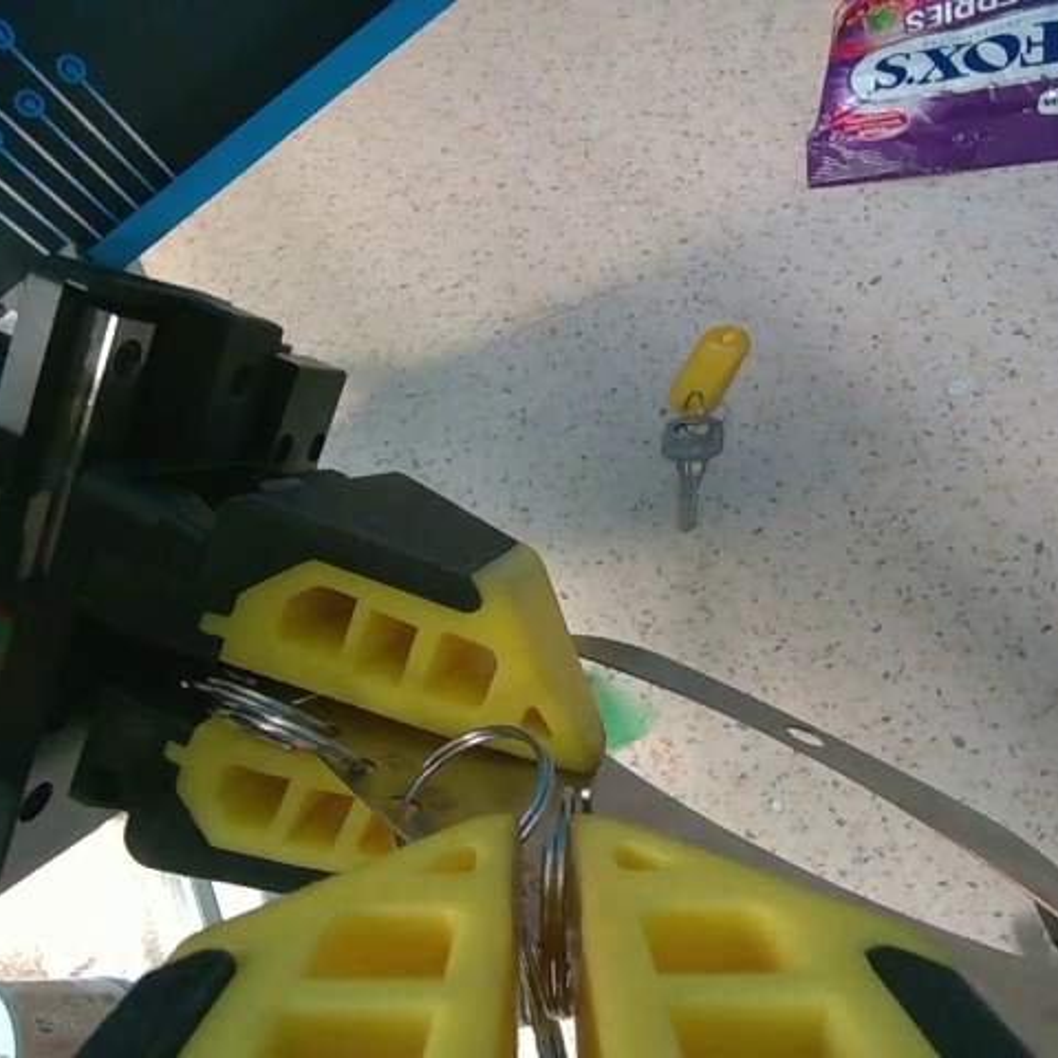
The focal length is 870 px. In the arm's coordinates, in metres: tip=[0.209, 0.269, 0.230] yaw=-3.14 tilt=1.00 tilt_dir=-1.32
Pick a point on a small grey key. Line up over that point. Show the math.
Small grey key: pixel (693, 439)
Going straight down, the gripper lands at: (790, 951)
Offset right in the picture ≈ -0.012 m
Offset up in the picture ≈ 0.197 m
Picture right, in the arm's axes = (cos(yaw), sin(yaw)) = (cos(-3.14), sin(-3.14)) = (-1.000, -0.002)
Picture up, in the arm's axes = (-sin(yaw), cos(yaw)) = (0.002, -1.000)
Move = offset right × picture right + offset up × picture up = -0.012 × (-1.000, -0.002) + 0.197 × (0.002, -1.000) = (0.012, -0.197) m
Target = tip + move = (0.209, 0.269) + (0.012, -0.197) = (0.221, 0.072) m
Length of the move = √(0.012² + (-0.197)²) = 0.197 m
Already lined up (within 0.02 m)? 0.197 ≥ 0.02, so no
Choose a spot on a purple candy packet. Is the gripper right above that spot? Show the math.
Purple candy packet: pixel (937, 87)
Going straight down, the gripper lands at: (790, 951)
Offset right in the picture ≈ 0.114 m
Offset up in the picture ≈ 0.332 m
Picture right, in the arm's axes = (cos(yaw), sin(yaw)) = (cos(-3.14), sin(-3.14)) = (-1.000, -0.002)
Picture up, in the arm's axes = (-sin(yaw), cos(yaw)) = (0.002, -1.000)
Move = offset right × picture right + offset up × picture up = 0.114 × (-1.000, -0.002) + 0.332 × (0.002, -1.000) = (-0.113, -0.332) m
Target = tip + move = (0.209, 0.269) + (-0.113, -0.332) = (0.096, -0.063) m
Length of the move = √((-0.113)² + (-0.332)²) = 0.351 m
Lined up (within 0.02 m)? 0.351 ≥ 0.02, so no
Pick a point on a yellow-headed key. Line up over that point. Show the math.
Yellow-headed key: pixel (697, 391)
Going straight down, the gripper lands at: (790, 951)
Offset right in the picture ≈ -0.008 m
Offset up in the picture ≈ 0.219 m
Picture right, in the arm's axes = (cos(yaw), sin(yaw)) = (cos(-3.14), sin(-3.14)) = (-1.000, -0.002)
Picture up, in the arm's axes = (-sin(yaw), cos(yaw)) = (0.002, -1.000)
Move = offset right × picture right + offset up × picture up = -0.008 × (-1.000, -0.002) + 0.219 × (0.002, -1.000) = (0.008, -0.219) m
Target = tip + move = (0.209, 0.269) + (0.008, -0.219) = (0.217, 0.050) m
Length of the move = √(0.008² + (-0.219)²) = 0.219 m
Already lined up (within 0.02 m)? 0.219 ≥ 0.02, so no
